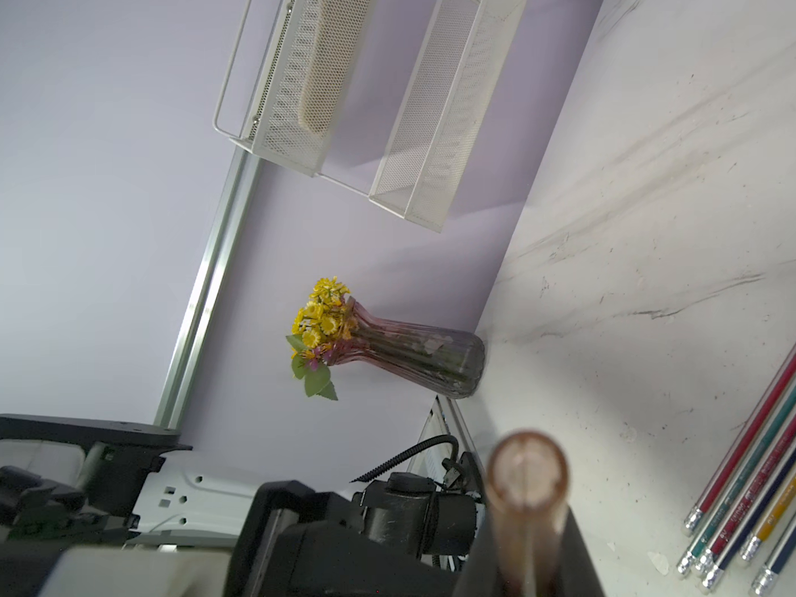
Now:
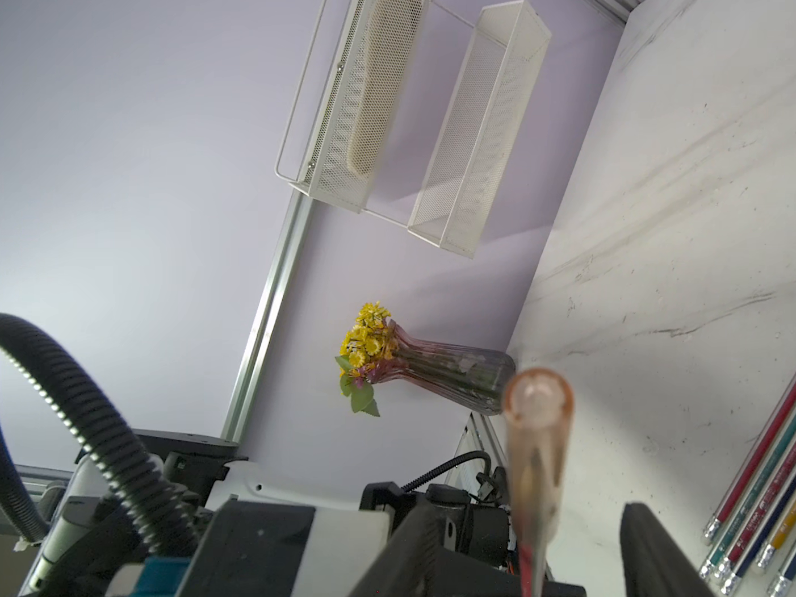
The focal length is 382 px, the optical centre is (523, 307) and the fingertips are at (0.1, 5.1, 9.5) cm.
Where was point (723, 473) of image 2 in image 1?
[706, 461]
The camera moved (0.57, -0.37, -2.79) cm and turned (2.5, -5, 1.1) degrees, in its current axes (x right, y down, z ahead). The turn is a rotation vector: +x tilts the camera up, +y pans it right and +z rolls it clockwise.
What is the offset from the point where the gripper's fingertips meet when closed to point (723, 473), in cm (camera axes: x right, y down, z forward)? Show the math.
Match in image 1: (706, 461)
Lens distortion: small
Without the rotation = (706, 461) rotated by (-2.5, 5, -1.1) degrees = (756, 485)
Parallax in x = 756 - 723 = 33 px
Pixels from centre = 756 - 523 = 233 px
Depth = (focal length · move right - pixels from centre · move ahead) / parallax = (382 · 0.57 - 233 · (-2.79)) / 33 = (217.74 - (-650.07)) / 33 = 867.81 / 33 = 26.3 cm
Right of the camera ≈ 13.8 cm
Down from the camera ≈ 10.6 cm
Offset = (right, down, depth) - fingertips = (13.8, 10.6, 26.3) - (0.1, 5.1, 9.5) = (13.7, 5.5, 16.8) cm
If I closed now, would that point be between the fingertips? no
